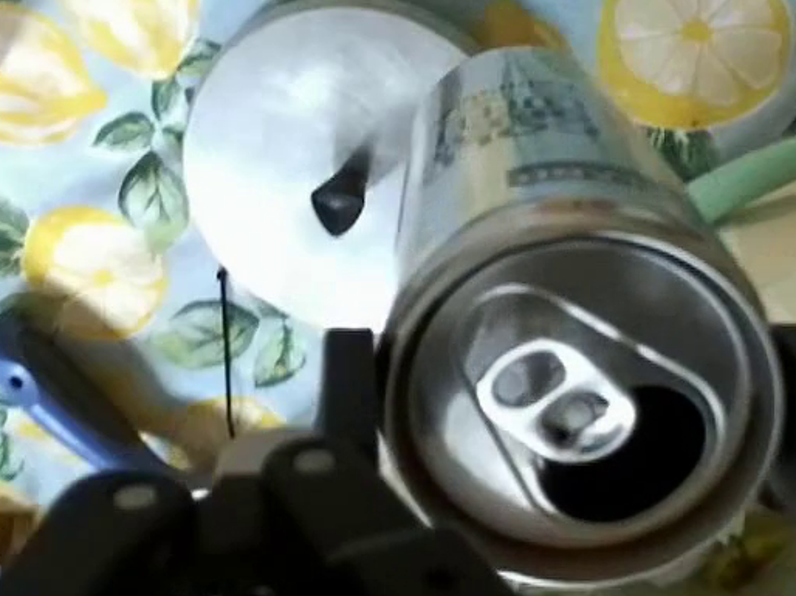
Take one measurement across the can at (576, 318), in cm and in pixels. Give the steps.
Actual span ~ 4.8 cm
Edge pixels: (391, 315), (766, 322)
Span in the image = sqrt((766 - 391)**2 + (322 - 315)**2) = 375 px
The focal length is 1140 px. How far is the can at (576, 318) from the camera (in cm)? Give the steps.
Depth = focal length * actual span / span in the image = 1140 * 4.8 / 375 = 14.6 cm
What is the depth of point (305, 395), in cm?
57.4
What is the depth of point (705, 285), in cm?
14.6
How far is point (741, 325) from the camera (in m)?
0.147
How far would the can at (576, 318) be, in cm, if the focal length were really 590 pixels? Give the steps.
Depth = focal length * actual span / span in the image = 590 * 4.8 / 375 = 7.6 cm
